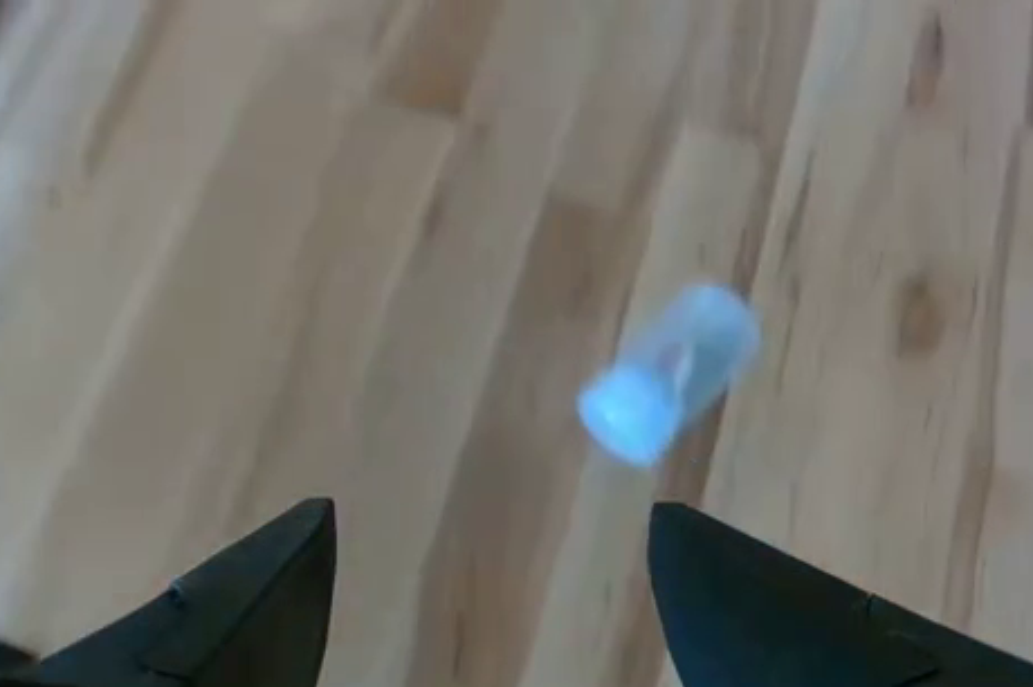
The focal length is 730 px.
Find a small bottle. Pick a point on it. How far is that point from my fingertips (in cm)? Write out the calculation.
Where the fingertips would meet: at (507, 537), depth ≈ 11.0 cm
Small bottle: at (683, 360), depth ≈ 24.6 cm
Forward = object depth - fingertip depth = 24.6 - 11.0 = 13.6 cm
Right of the fingertips ≈ 7.2 cm
Down from the fingertips ≈ -3.6 cm
Total distance = √(forward² + right² + down²) = √(13.6² + 7.2² + (-3.6)²) = 15.8 cm
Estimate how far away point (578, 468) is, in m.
0.266
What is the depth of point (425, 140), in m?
0.302
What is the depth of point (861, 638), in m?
0.066
